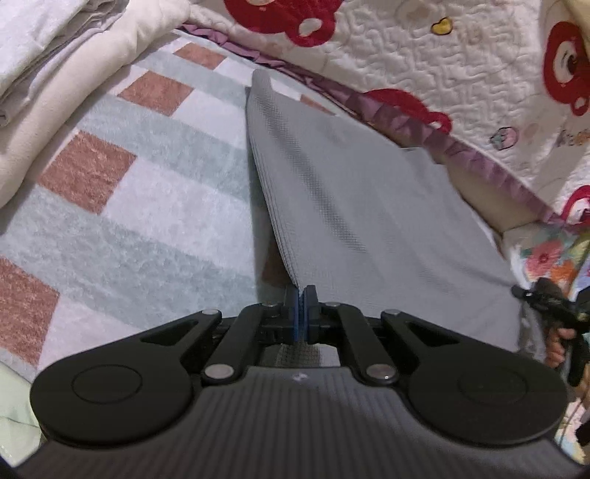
**Question:** Please report the distance between the lens and the spot at (428, 209). Report lengths in millimetres.
**Answer:** 404

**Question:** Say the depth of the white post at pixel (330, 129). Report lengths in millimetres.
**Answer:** white post not visible

